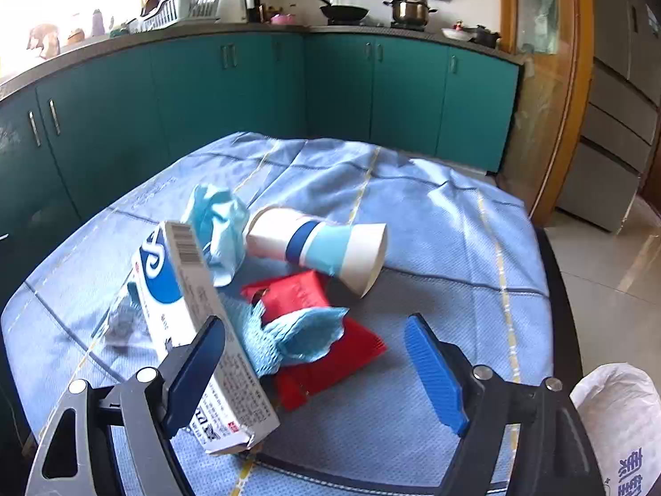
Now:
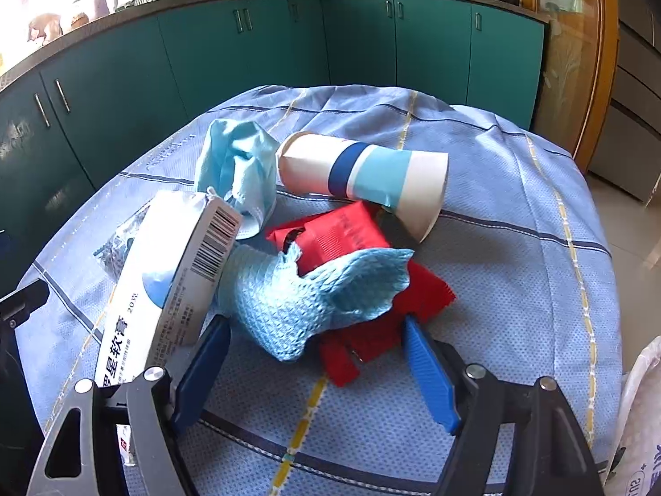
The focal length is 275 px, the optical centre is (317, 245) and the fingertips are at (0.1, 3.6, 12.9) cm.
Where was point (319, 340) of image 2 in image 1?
[275, 375]
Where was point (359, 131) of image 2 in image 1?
[321, 190]
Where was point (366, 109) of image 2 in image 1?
[330, 166]
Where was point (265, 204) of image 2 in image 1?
[236, 259]
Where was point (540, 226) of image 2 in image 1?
[475, 277]
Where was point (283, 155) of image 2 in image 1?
[250, 233]
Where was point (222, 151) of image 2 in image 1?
[203, 210]
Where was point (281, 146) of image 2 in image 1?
[249, 221]
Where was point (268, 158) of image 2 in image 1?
[240, 223]
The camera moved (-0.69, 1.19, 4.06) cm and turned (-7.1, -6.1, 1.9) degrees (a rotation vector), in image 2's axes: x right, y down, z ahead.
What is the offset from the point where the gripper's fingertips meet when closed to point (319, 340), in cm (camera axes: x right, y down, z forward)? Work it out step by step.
Match in image 1: (275, 375)
Lens distortion: too large to triangulate
Depth ≈ 11.3 cm
Right of the camera = (x − centre x) × depth ÷ focal length = (319 − 317) × 11.3 ÷ 275 = 0.1 cm
Down from the camera = (y − centre y) × depth ÷ focal length = (340 − 245) × 11.3 ÷ 275 = 3.9 cm
From the fingertips = (right, down, depth) − fingertips = (0.1, 3.9, 11.3) − (0.1, 3.6, 12.9) = (0.0, 0.3, -1.6) cm
Between the fingers? yes
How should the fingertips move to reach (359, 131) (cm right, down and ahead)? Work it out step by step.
Match in image 1: (321, 190)
Lens distortion: too large to triangulate
Depth ≈ 25.2 cm
Right of the camera ≈ 4.2 cm
Down from the camera ≈ -11.2 cm
From the fingertips = (right, down, depth) − fingertips = (4.2, -11.2, 25.2) − (0.1, 3.6, 12.9) = (4.1, -14.8, 12.3) cm
Between the fingers? no
